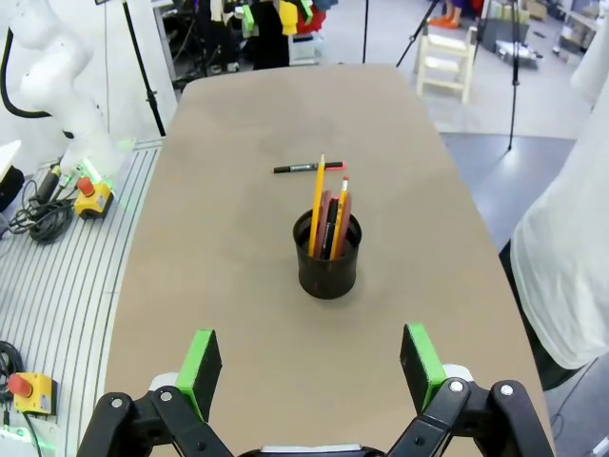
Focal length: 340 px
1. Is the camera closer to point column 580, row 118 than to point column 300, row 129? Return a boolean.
False
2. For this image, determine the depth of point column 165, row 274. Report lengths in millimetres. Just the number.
504
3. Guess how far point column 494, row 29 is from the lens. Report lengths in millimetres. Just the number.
2955
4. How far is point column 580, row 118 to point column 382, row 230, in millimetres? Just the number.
3471
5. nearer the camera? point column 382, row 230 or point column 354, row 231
point column 354, row 231
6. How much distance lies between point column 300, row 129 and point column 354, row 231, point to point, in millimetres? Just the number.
364
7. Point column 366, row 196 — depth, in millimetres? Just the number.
581
